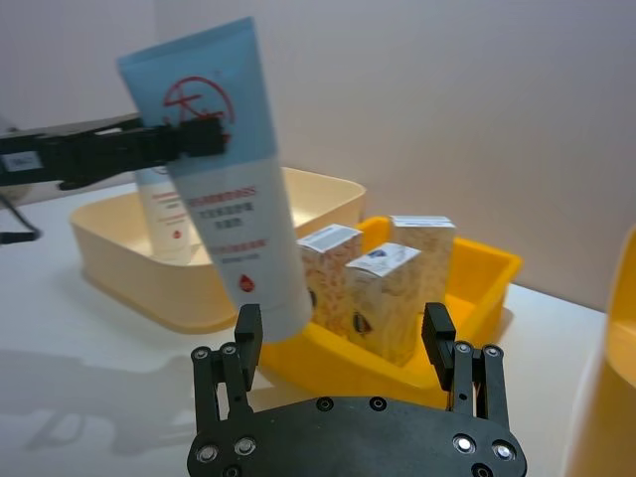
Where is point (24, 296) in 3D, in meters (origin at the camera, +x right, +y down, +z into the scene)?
(-0.333, 0.066, 0.436)

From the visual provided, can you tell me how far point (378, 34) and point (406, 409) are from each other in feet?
1.669

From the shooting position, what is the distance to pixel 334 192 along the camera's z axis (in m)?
0.624

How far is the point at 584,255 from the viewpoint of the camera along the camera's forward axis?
0.440m

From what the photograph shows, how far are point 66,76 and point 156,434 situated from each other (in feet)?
2.358

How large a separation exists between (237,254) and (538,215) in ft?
1.271

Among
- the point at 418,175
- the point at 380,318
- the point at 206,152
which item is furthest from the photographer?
the point at 418,175

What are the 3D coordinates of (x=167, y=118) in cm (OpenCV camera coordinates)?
(-7.7, -6.1, 19.7)

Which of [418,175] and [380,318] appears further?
[418,175]

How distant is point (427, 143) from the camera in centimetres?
51.4

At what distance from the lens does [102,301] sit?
429mm

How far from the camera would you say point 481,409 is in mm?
130

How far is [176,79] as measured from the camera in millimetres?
189

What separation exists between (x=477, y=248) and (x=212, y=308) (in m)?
0.284

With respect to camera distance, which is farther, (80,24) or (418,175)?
(80,24)

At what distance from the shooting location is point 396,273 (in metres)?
0.302

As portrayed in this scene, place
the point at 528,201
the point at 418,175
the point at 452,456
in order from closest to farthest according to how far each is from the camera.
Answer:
1. the point at 452,456
2. the point at 528,201
3. the point at 418,175

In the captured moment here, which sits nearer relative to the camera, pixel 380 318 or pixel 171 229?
pixel 380 318

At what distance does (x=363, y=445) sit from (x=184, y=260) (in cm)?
44.4

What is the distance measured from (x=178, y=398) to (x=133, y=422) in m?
0.035

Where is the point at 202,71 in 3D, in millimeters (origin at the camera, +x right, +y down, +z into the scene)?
(-56, -80, 185)

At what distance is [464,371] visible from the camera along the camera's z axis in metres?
0.137

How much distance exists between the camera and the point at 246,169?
0.660 feet
